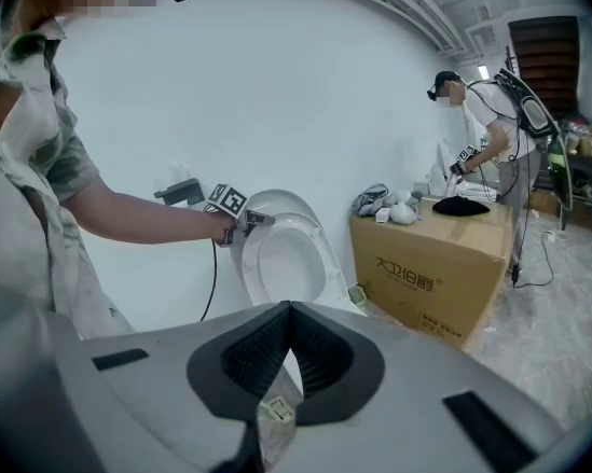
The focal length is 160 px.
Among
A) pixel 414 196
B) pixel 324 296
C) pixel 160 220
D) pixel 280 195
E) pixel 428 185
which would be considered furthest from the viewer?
pixel 428 185

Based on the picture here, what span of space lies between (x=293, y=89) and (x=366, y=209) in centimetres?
79.3

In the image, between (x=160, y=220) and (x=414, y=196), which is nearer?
(x=160, y=220)

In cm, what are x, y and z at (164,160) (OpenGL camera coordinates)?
(-56.9, 32.1, -53.7)

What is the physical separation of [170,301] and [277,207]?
73.7cm

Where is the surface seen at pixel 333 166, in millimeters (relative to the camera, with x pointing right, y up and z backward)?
(224, 408, -889)

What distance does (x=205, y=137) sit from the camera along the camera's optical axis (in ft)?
1.92

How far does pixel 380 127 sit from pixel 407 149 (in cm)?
40.4

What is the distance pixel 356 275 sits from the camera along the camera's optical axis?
3.981 ft

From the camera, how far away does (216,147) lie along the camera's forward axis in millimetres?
616

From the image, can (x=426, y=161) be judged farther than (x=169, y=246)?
Yes

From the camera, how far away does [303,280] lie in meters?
0.67

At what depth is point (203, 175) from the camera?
2.060ft

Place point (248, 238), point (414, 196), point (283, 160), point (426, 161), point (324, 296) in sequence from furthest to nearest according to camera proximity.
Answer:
1. point (426, 161)
2. point (414, 196)
3. point (283, 160)
4. point (324, 296)
5. point (248, 238)

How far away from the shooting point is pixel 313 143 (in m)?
0.80

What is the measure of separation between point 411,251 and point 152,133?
129.4cm

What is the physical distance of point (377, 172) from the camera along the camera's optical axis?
105.6 cm

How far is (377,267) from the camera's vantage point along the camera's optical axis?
37.23 inches

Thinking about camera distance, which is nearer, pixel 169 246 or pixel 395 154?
pixel 169 246

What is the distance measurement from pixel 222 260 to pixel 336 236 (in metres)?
0.69

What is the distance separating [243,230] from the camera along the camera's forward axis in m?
0.42

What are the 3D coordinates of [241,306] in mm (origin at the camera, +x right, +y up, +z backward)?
(-309, -403, -870)

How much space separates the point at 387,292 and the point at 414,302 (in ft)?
0.63
